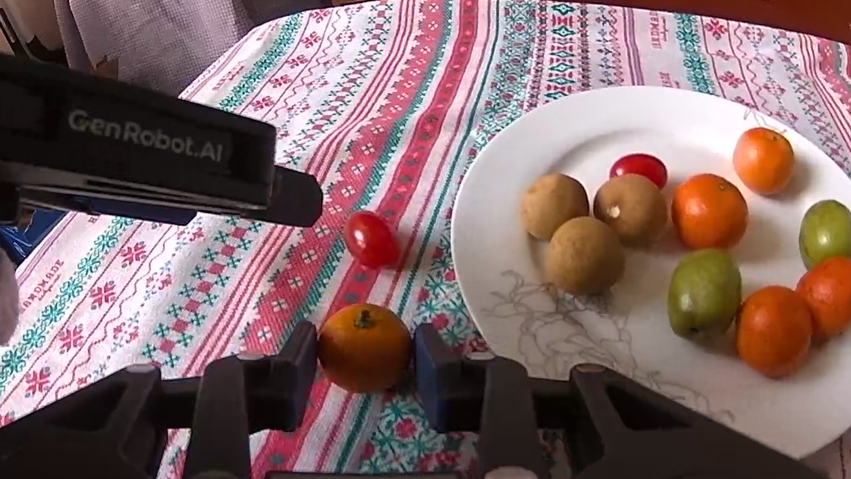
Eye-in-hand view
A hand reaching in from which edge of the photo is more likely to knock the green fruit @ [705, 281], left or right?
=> right
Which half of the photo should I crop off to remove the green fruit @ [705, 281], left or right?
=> right
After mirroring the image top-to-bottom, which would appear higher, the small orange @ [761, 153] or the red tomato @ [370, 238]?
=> the red tomato
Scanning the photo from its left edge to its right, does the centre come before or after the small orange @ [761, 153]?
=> before
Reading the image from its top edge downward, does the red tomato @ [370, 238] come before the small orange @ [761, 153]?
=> no
